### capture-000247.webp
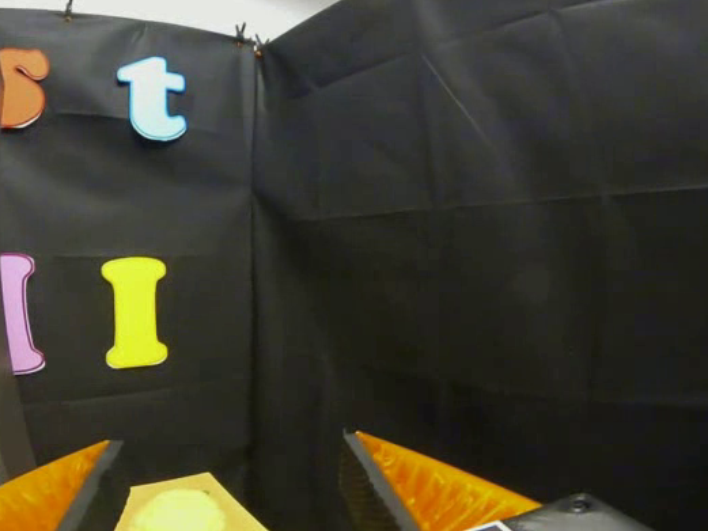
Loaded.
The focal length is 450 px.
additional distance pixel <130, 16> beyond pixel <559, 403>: 34 cm
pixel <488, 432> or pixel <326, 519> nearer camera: Pixel <488, 432>
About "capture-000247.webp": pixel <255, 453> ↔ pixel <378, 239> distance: 77 cm
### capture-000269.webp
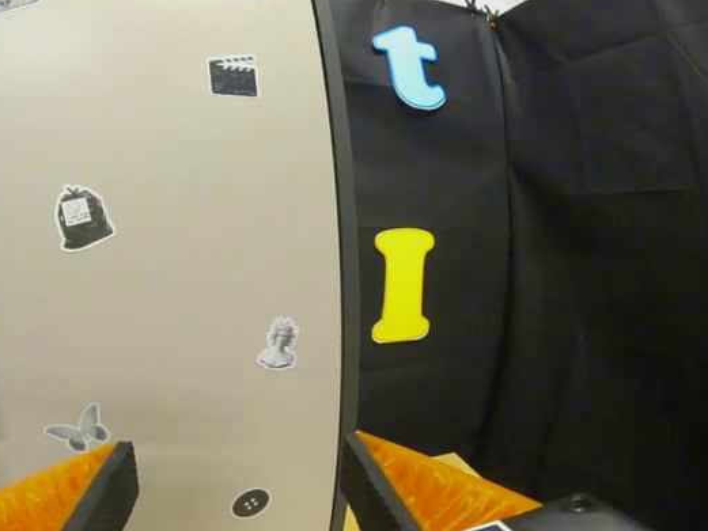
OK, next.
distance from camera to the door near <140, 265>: 27 cm
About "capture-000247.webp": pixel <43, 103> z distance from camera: 72 cm
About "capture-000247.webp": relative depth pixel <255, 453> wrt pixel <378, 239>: 26 cm
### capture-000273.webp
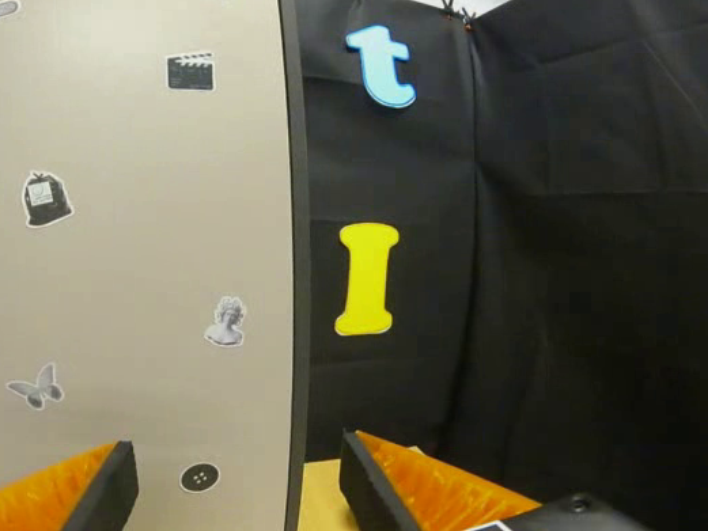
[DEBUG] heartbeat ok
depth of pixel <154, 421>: 31 cm
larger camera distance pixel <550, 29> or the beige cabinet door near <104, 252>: Pixel <550, 29>
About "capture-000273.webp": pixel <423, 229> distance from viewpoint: 110 cm
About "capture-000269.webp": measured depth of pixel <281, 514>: 37 cm
